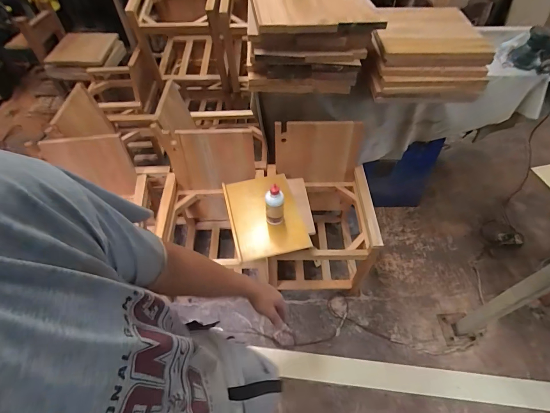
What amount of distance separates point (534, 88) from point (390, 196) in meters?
0.871

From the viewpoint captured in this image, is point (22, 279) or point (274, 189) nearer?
point (22, 279)

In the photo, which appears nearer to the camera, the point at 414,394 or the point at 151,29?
the point at 414,394

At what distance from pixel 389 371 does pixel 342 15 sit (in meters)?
1.722

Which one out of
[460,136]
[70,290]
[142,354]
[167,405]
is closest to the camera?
[70,290]

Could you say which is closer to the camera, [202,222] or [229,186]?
[229,186]

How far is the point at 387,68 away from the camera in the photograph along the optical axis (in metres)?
1.175

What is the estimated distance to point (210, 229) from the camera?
182.6 cm

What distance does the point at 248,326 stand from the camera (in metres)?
1.522

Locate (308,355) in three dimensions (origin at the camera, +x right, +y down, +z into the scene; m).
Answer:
(0.163, 0.718, 1.448)

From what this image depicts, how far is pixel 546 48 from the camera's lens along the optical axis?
55.39 inches

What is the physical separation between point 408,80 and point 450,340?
1.227 meters

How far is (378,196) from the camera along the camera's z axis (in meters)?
1.921

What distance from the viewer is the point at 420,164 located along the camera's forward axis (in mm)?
1695

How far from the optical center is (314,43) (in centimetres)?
110.0

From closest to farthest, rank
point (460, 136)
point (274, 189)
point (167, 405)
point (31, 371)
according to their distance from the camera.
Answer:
point (31, 371) → point (167, 405) → point (274, 189) → point (460, 136)

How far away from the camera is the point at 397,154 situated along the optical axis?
1.634m

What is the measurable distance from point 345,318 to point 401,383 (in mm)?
356

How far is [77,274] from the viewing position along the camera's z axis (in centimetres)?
21.7

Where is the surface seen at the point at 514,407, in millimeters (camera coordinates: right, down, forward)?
(1049, 880, 1316)

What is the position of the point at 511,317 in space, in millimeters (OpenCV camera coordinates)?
(1154, 542, 1467)

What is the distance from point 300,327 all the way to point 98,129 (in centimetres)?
160.0

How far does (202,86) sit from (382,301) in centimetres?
180.3
